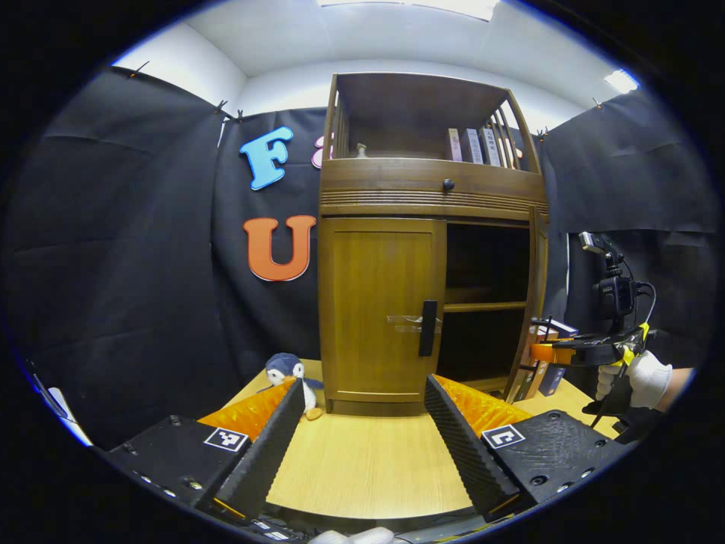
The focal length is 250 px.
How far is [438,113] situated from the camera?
656 mm

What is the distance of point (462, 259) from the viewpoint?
0.799 meters

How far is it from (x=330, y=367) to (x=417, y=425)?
28.9cm

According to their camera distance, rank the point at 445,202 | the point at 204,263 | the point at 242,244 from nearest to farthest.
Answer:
the point at 445,202, the point at 204,263, the point at 242,244

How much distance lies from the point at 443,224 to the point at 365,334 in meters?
0.312

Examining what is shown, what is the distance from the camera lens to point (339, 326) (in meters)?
0.511

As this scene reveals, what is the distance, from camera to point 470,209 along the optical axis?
458 millimetres

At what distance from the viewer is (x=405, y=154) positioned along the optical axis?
0.802 m

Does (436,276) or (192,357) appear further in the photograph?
(192,357)

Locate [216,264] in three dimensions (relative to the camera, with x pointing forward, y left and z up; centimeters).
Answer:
(89.9, 62.4, 3.7)

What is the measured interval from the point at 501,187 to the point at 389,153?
1.660 feet

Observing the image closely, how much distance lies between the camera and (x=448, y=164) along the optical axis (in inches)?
18.03

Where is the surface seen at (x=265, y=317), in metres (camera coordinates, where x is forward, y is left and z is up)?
(0.954, 0.413, -0.219)

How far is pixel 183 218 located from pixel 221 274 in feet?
1.089

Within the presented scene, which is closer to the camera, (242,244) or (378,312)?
(378,312)

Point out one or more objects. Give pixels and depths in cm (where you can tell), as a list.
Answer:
- toy penguin (289, 369): 50.5 cm
- wooden shoe cabinet (416, 196): 46.5 cm
- dark vertical handle (427, 327): 47.6 cm
- table (355, 461)

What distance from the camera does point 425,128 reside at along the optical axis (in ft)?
2.496

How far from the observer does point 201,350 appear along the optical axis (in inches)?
29.07
